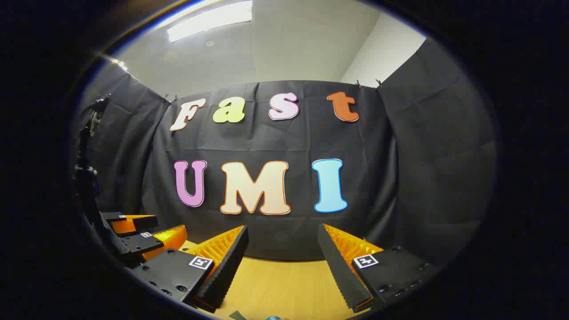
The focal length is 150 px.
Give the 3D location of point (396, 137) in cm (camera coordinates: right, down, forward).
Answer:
(34.6, -9.5, 33.5)

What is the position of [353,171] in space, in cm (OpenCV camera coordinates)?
(18.4, 2.3, 35.6)

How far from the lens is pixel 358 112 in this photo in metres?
0.385

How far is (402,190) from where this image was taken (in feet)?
1.017

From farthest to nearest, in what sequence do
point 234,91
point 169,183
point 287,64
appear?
point 287,64, point 234,91, point 169,183

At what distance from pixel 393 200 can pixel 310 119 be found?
0.376m

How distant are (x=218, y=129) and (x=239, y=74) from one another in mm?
616

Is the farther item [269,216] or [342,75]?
[342,75]

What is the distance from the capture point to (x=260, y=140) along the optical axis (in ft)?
1.249

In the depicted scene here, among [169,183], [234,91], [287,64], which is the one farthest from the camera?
[287,64]

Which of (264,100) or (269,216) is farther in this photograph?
(264,100)

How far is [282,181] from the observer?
1.176 feet

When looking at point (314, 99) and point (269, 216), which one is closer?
point (269, 216)

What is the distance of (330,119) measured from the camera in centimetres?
38.6

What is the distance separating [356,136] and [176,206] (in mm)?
602

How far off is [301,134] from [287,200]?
205 mm

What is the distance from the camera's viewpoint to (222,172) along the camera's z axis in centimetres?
35.4

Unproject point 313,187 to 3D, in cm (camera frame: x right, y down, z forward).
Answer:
(7.1, 6.8, 35.4)

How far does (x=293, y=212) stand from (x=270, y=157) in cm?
17.3

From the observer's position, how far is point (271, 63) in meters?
0.696

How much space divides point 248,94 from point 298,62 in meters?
0.608

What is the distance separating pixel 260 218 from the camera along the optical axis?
34.0 centimetres

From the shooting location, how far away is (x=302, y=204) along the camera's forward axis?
1.138 feet
